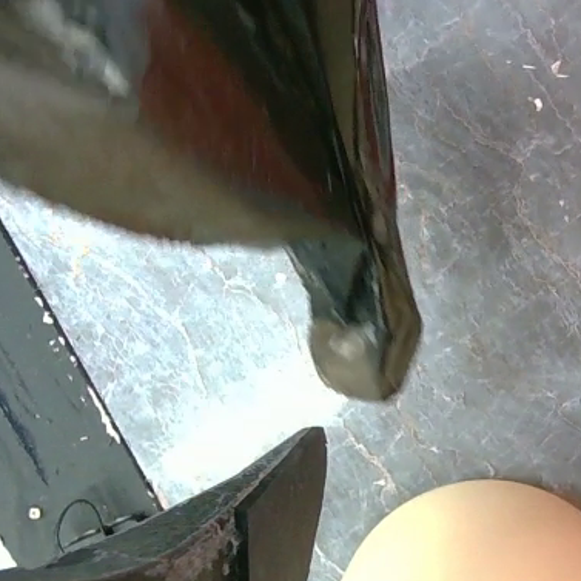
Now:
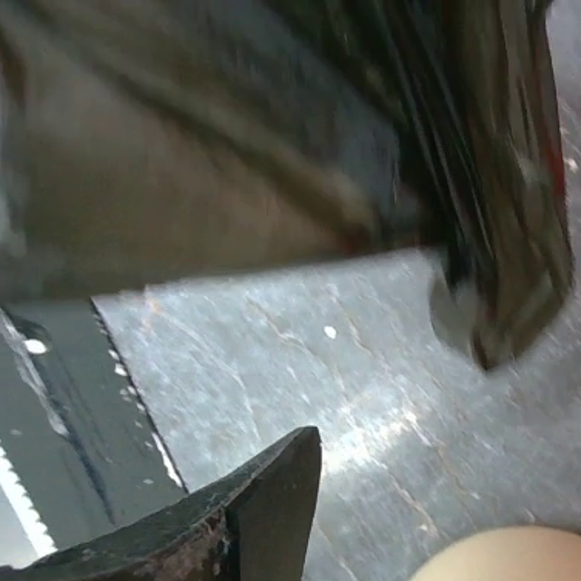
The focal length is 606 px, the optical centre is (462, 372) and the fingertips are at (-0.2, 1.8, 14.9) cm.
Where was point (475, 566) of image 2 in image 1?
[436, 522]
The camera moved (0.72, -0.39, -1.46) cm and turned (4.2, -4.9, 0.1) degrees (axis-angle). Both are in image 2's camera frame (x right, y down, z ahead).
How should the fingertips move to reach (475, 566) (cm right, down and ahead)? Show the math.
In image 1: (436, 522)
Lens distortion: small
Corrected for the turn = (436, 522) rotated by (-4.2, 4.9, -0.1) degrees = (488, 570)
Parallax in x = 488 − 475 = 13 px
Pixels from centre = 488 − 462 = 26 px
Depth = (focal length × move right − pixels from centre × move ahead) / parallax = (606 × 0.72 − 26 × (-1.46)) / 13 = (436.32 − (-37.96)) / 13 = 474.28 / 13 = 36.5 cm
Right of the camera = (x − centre x) × depth / focal length = (475 − 462) × 36.5 / 606 = 0.8 cm
Down from the camera = (y − centre y) × depth / focal length = (566 − 372) × 36.5 / 606 = 11.7 cm
Offset = (right, down, depth) − fingertips = (0.8, 11.7, 36.5) − (-0.2, 1.8, 14.9) = (1.0, 9.9, 21.6) cm
Would the fingertips close on that exact spot? no
